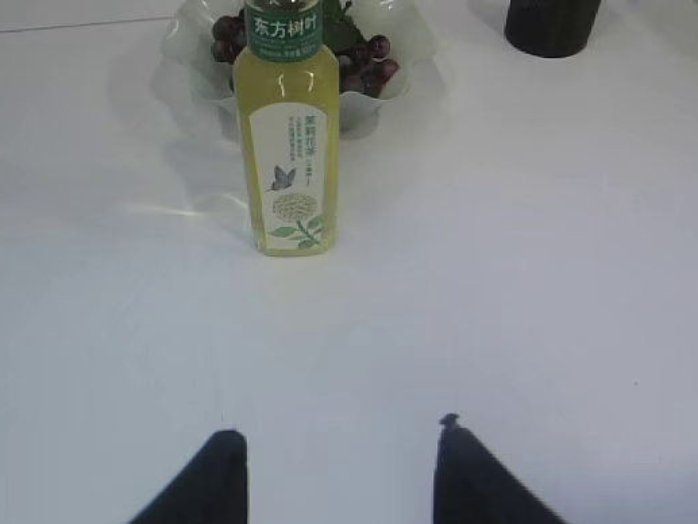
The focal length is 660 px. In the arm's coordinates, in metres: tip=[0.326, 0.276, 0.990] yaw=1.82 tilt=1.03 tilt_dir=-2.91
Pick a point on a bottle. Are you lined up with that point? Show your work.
Bottle: at (288, 73)
Where the gripper would land if lowered straight down: below the picture
Gap right in the picture ≈ -0.024 m
Gap up in the picture ≈ 0.272 m
Picture right, in the arm's axes = (cos(yaw), sin(yaw)) = (cos(1.82), sin(1.82)) = (-0.247, 0.969)
Picture up, in the arm's axes = (-sin(yaw), cos(yaw)) = (-0.969, -0.247)
Move = gap right * picture right + gap up * picture up = -0.024 * (-0.247, 0.969) + 0.272 * (-0.969, -0.247) = (-0.258, -0.090) m
Target = tip + move = (0.326, 0.276) + (-0.258, -0.090) = (0.068, 0.186) m
Distance to move = sqrt((-0.258)^2 + (-0.090)^2) = 0.273 m
Lined up (within 0.02 m)? 0.273 >= 0.02, so no
